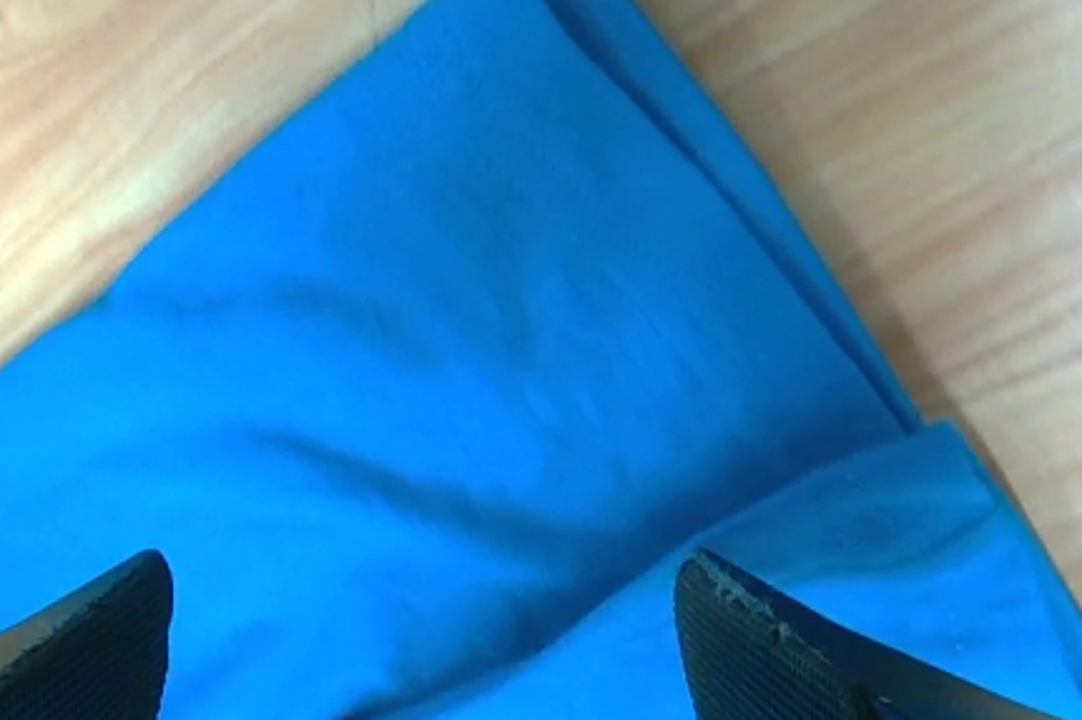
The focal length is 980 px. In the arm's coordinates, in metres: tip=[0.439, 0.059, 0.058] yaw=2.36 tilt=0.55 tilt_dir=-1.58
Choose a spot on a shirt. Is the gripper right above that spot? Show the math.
Shirt: pixel (445, 603)
Where the gripper would land: (501, 480)
Error right in the image ≈ -0.011 m
Error up in the image ≈ -0.030 m
Image right, in the arm's axes = (cos(yaw), sin(yaw)) = (cos(2.36), sin(2.36)) = (-0.710, 0.704)
Image up, in the arm's axes = (-sin(yaw), cos(yaw)) = (-0.704, -0.710)
Move = error right × image right + error up × image up = -0.011 × (-0.710, 0.704) + (-0.030) × (-0.704, -0.710) = (0.029, 0.014) m
Target = tip + move = (0.439, 0.059) + (0.029, 0.014) = (0.468, 0.073) m
Distance to move = √(0.029² + 0.014²) = 0.032 m
Lined up (within 0.02 m)? 0.032 ≥ 0.02, so no
